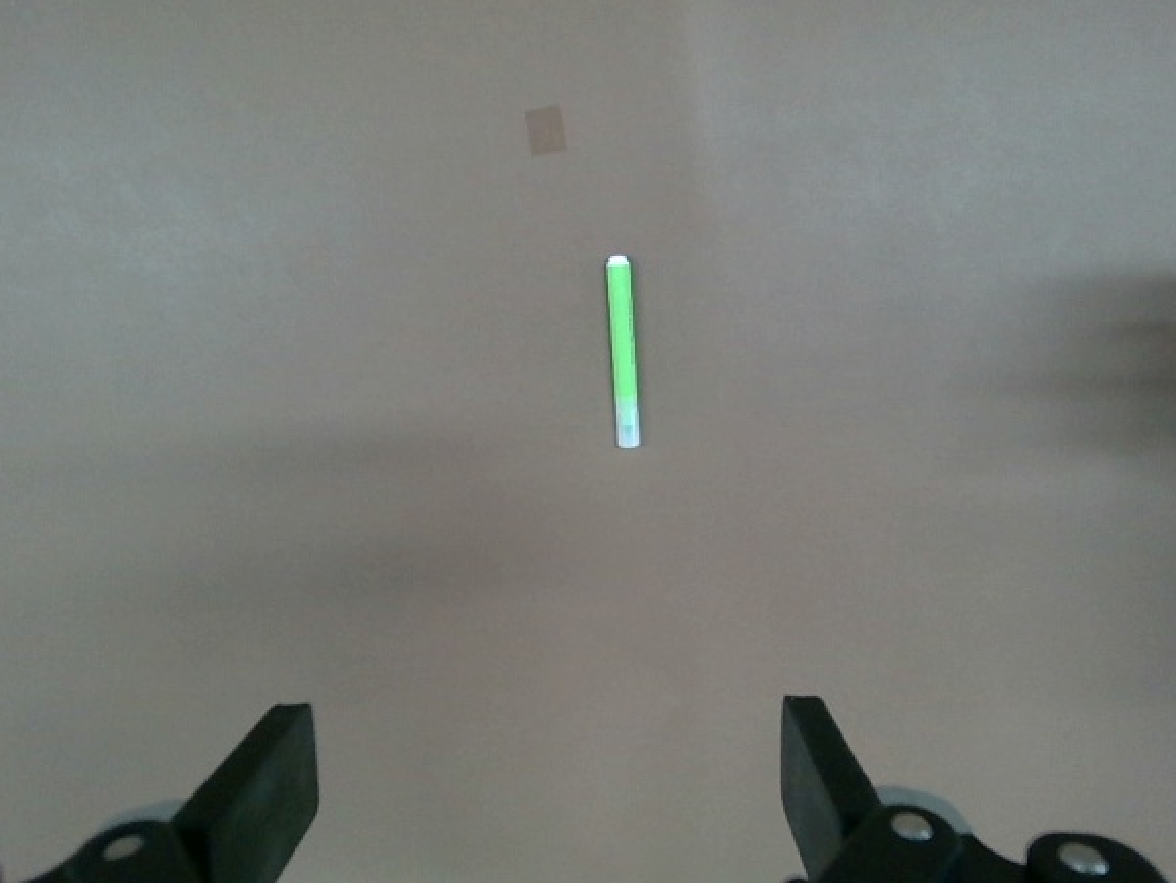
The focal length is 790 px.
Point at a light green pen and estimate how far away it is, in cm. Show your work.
Pixel: (617, 269)
Edge pixels: (618, 257), (628, 445)
Size in pixels = √((628 - 618)² + (445 - 257)²) = 188 px
Real size ≈ 13.2 cm
Distance = focal length × real size / size in pixels = 790 × 13.2 / 188 = 55.5 cm
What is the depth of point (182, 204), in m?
0.551
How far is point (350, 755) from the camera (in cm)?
61.7
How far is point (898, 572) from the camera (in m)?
0.572
